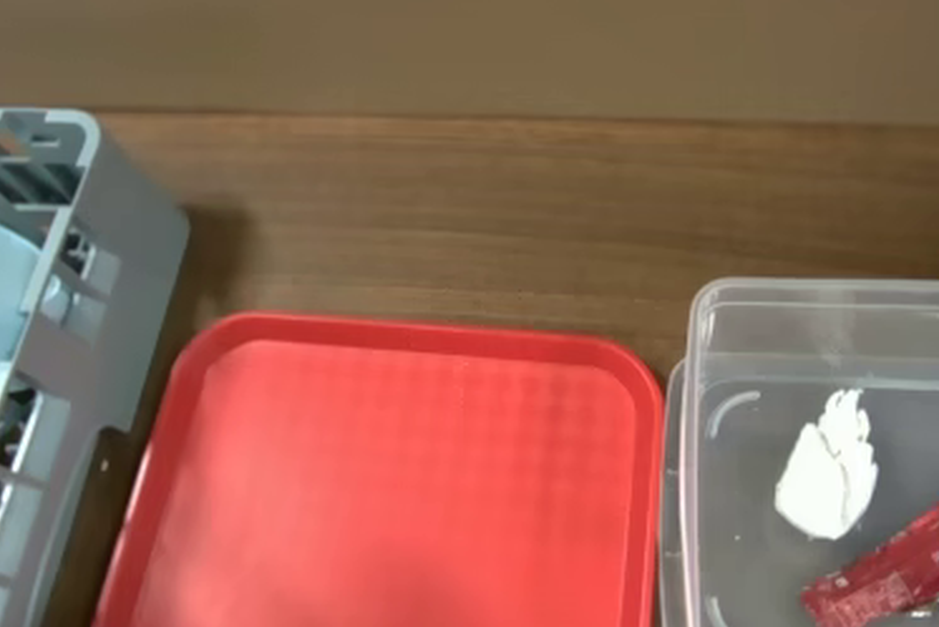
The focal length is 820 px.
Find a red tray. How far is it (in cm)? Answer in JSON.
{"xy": [373, 605], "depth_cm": 44.8}
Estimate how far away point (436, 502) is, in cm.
46.8
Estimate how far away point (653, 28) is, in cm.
49.2
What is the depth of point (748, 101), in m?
0.54
